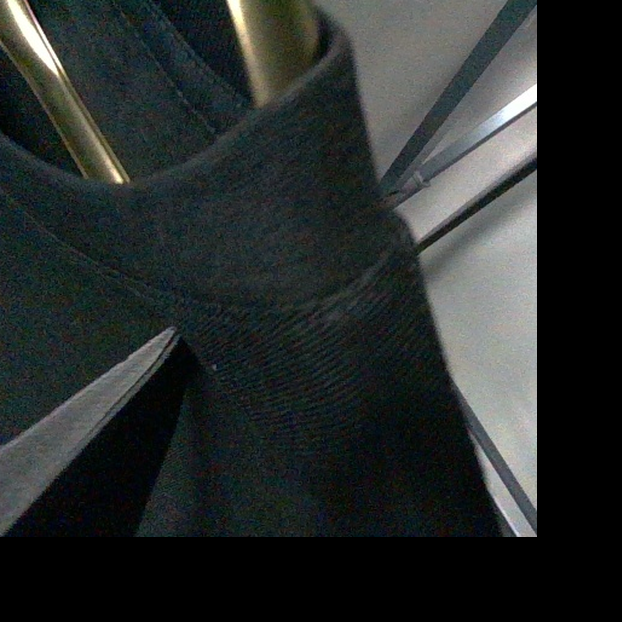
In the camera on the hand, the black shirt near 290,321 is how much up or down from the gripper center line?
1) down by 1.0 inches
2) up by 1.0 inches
2
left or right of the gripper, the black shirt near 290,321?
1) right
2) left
2
